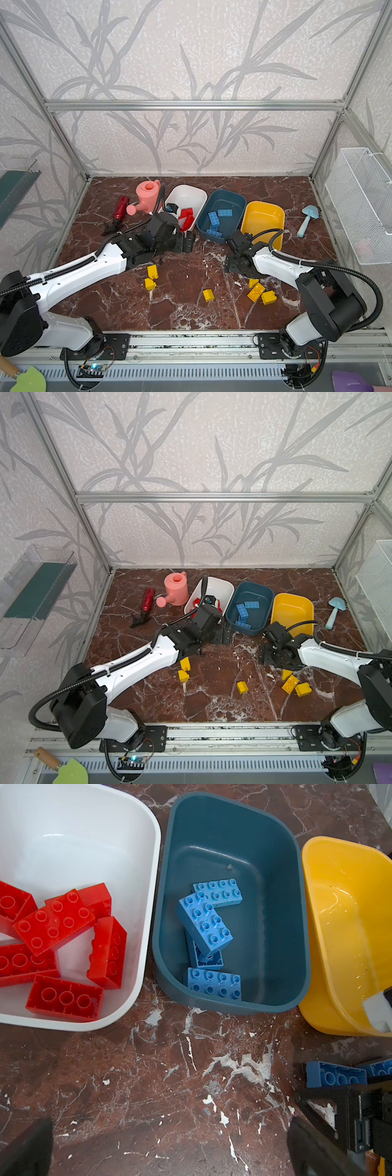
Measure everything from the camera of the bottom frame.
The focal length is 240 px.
gripper cam: up or down to line up with the white tub at pixel (65, 842)? Reply in plain English.
Answer:
In image space, the end effector points at the white tub at pixel (65, 842) after moving up.
Where does the teal tub at pixel (272, 932) lie vertically with respect to the gripper's line of approach, according to the wrist camera (mm)? Reply in plain English.
Answer:
To line the gripper up with the teal tub at pixel (272, 932) in its own frame, it must move 19 millimetres up.
Compute the x-y correction (gripper frame, no approach) needed to point the gripper at the smooth yellow tub at pixel (346, 932). Measure in mm. Reply in plain English.
Answer:
The gripper is lined up with the smooth yellow tub at pixel (346, 932) once it moves 271 millimetres right and 7 millimetres up.
What's the distance between the gripper's fingertips and the marble at pixel (124, 1079) (mm)? Reply in plain English.
Answer:
The marble at pixel (124, 1079) is located 154 millimetres from the end effector's fingertips.
Forward gap along the gripper's axis between gripper tips and the white tub at pixel (65, 842) (mm)? Reply in plain English.
Answer:
Along where the gripper points, the separation between its tips and the white tub at pixel (65, 842) is 281 millimetres.
